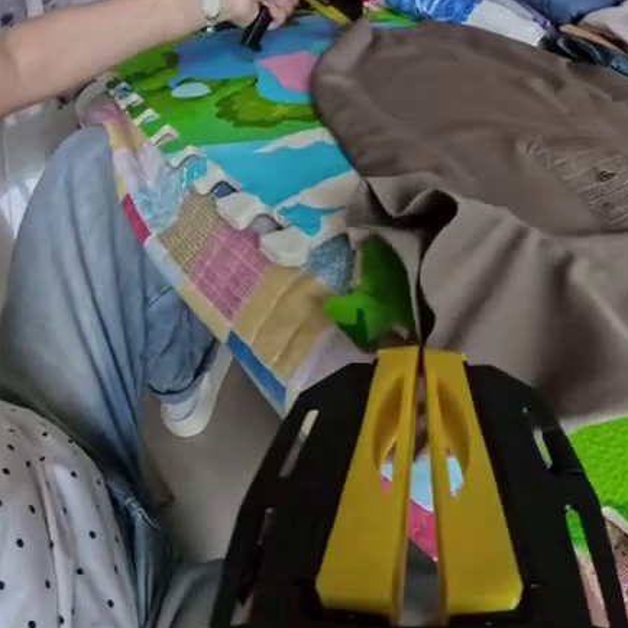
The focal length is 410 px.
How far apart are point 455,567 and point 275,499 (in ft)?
0.117

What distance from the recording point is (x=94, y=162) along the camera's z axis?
1.705 ft

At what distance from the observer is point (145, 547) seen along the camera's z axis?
38.5 centimetres

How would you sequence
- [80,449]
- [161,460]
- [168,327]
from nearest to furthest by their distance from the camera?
1. [80,449]
2. [168,327]
3. [161,460]

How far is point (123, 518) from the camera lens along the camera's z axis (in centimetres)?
40.3

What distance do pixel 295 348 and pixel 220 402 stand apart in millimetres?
762

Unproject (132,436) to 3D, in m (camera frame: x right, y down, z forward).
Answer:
(-0.259, 0.161, 0.539)

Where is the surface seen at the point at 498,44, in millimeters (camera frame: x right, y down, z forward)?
(328, -544, 658)

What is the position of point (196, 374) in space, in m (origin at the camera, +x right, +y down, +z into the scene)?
(-0.268, 0.129, 0.911)

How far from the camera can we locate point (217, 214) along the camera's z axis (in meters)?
0.406

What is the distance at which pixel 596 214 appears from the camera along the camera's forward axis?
318 millimetres

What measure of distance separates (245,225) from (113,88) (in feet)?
1.691

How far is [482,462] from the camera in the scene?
73 millimetres

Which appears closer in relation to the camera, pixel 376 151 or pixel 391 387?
pixel 391 387

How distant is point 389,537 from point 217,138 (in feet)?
1.599

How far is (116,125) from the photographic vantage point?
0.554 metres

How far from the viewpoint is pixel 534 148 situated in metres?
0.403

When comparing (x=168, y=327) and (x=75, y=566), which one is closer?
(x=75, y=566)

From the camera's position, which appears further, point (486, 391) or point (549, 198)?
point (549, 198)

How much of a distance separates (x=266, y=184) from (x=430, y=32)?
2.138 ft

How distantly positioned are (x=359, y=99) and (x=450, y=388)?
499 millimetres

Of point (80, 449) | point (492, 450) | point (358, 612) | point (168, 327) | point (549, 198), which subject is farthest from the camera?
point (168, 327)

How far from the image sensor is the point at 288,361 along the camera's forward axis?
0.334 m
